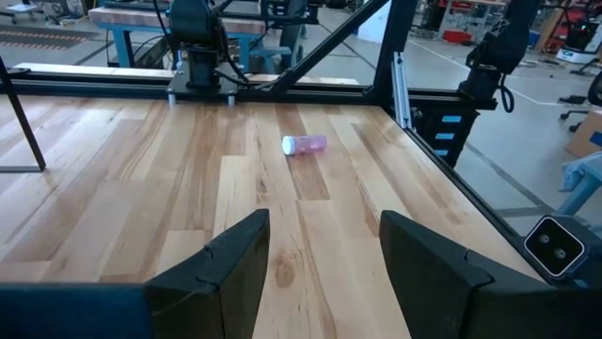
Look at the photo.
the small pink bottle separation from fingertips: 33 centimeters
